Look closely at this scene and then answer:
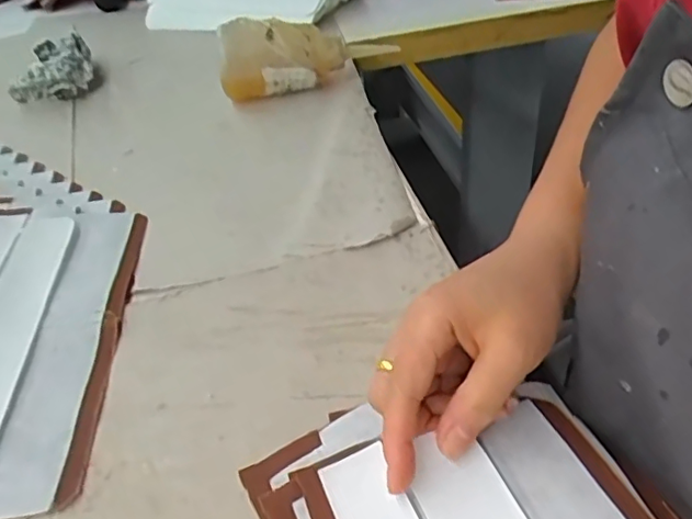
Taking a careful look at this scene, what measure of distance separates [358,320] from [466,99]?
68.2 cm

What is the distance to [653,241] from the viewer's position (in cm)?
20.5

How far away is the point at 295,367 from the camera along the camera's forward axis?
0.344 m

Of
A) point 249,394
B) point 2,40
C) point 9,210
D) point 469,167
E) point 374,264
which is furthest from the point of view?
point 469,167

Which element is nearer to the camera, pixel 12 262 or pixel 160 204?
pixel 12 262

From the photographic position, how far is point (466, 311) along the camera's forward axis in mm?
274

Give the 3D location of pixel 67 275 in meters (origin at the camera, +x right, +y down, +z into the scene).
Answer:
(-0.183, 0.011, 0.417)

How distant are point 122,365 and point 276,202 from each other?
0.546 feet

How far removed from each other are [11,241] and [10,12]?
477 mm

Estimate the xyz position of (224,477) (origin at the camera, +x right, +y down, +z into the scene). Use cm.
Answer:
(-5.7, 10.3, 29.9)

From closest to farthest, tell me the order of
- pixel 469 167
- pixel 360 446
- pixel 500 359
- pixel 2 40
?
pixel 500 359
pixel 360 446
pixel 2 40
pixel 469 167

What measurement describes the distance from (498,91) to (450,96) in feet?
0.263

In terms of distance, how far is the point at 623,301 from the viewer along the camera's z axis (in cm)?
22.2

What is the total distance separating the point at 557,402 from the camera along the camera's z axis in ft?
1.002

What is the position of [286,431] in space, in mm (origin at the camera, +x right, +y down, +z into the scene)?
(-29, 85, 312)

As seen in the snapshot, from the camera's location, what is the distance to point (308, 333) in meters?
0.361

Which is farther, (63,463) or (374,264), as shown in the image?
(374,264)

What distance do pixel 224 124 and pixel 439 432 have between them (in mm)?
381

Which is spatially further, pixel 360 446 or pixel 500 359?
pixel 360 446

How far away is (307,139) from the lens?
20.63 inches

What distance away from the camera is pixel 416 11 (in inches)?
27.39

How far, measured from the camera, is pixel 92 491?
0.300 m

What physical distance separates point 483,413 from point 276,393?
115mm
